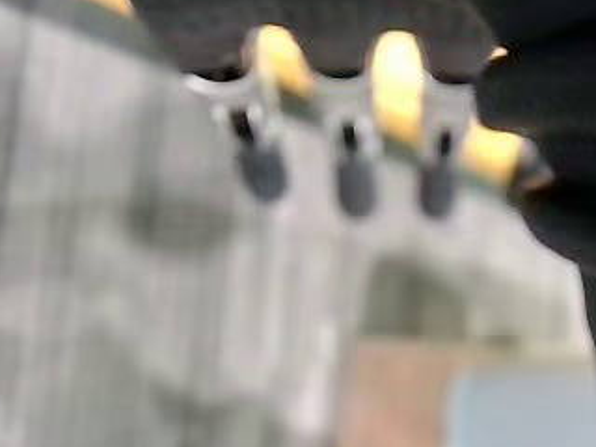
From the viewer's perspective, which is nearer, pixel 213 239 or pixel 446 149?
pixel 446 149

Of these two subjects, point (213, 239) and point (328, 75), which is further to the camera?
point (213, 239)

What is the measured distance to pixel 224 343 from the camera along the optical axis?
656 millimetres

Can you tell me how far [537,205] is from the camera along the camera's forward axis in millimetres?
70

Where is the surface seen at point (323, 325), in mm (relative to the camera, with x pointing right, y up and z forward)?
(33, -130, 717)

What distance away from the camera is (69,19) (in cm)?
63.2

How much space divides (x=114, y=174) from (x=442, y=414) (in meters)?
0.42

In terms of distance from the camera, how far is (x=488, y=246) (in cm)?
88.2

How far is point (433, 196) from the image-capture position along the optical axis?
183mm

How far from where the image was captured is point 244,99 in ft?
0.47

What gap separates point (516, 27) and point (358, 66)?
0.06m

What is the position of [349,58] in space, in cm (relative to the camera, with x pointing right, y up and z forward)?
(1.0, 3.1, 11.4)

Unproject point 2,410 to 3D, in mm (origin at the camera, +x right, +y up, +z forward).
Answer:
(-271, -175, 540)

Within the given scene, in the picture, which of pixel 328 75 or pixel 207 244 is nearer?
pixel 328 75

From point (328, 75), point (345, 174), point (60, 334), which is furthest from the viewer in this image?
point (60, 334)

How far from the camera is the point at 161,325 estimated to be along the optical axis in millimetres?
624

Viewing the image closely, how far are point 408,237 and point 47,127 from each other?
456 millimetres

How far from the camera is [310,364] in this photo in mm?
702

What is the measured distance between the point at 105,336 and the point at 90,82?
25.5 centimetres

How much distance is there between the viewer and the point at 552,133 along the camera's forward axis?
0.06m

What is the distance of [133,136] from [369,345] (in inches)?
13.83

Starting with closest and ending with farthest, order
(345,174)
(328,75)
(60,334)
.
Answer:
1. (328,75)
2. (345,174)
3. (60,334)

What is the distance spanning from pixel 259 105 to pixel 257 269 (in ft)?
1.81
